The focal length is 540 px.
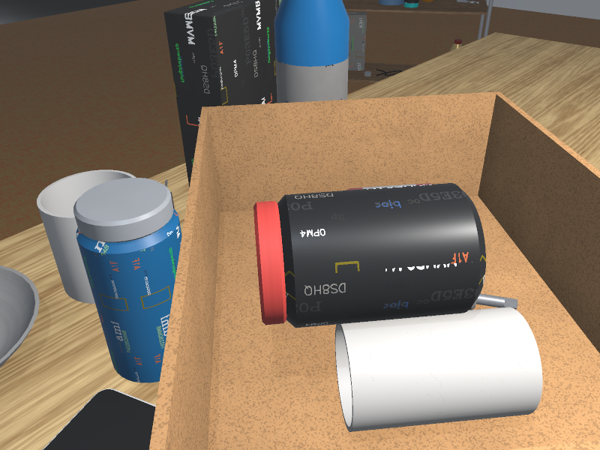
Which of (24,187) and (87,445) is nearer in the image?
(87,445)

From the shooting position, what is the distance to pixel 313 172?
57.0cm

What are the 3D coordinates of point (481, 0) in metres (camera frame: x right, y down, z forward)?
(0.701, -0.866, 2.082)

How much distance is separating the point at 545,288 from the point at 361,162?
21.6 cm

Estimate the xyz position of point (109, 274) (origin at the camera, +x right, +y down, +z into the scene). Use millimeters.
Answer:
(-117, 31, 332)

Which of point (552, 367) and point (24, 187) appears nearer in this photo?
point (552, 367)

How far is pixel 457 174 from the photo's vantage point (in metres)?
0.589

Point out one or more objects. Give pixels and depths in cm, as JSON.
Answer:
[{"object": "mug", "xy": [437, 369], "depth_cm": 31.6}, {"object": "jar", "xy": [368, 255], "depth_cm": 30.1}]

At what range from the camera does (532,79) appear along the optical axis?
0.960m

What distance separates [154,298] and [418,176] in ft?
1.117

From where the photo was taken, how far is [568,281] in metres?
0.438

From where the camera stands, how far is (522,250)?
51.1 centimetres

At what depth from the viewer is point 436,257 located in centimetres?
30.4

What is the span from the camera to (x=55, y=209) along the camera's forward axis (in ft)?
1.546

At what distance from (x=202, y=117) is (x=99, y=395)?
25.9 cm

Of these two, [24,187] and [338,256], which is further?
[24,187]

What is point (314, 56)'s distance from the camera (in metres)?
0.526

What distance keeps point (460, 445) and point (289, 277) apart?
0.515ft
